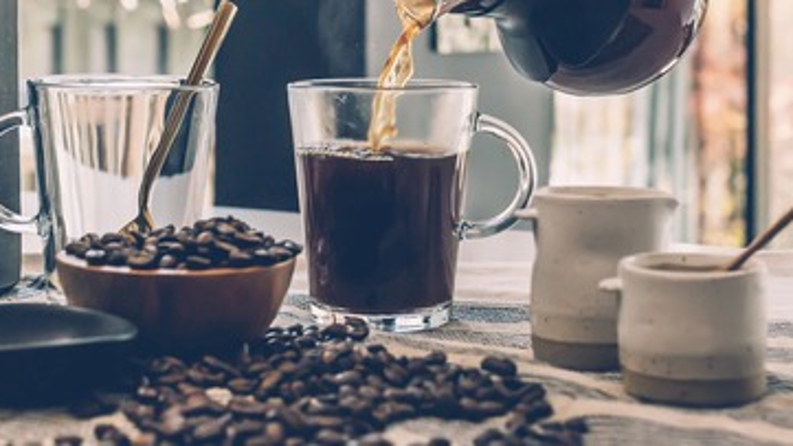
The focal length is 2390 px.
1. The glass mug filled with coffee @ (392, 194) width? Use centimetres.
11.1 centimetres
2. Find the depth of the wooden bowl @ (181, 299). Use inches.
39.4 inches
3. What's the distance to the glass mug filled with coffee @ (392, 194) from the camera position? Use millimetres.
1078 millimetres
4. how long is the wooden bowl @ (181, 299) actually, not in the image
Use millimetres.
92 millimetres
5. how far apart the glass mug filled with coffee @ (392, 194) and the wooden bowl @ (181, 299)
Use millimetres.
126 millimetres
